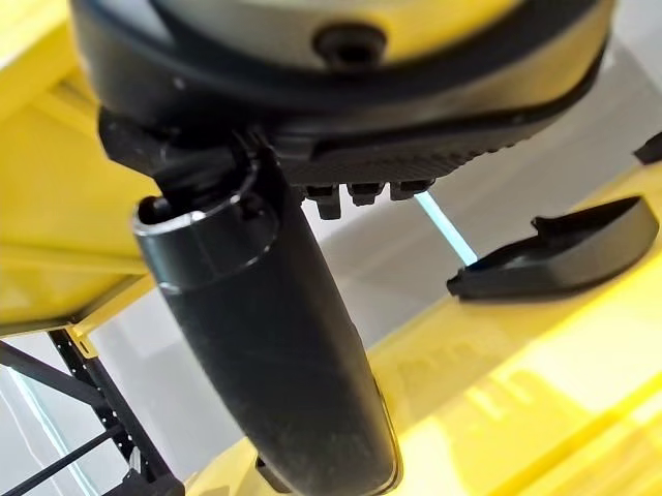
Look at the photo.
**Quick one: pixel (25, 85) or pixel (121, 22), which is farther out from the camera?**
pixel (25, 85)

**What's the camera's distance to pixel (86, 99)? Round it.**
approximately 23 cm

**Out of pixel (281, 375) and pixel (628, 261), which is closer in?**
pixel (281, 375)

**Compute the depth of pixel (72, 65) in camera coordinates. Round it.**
approximately 20 cm

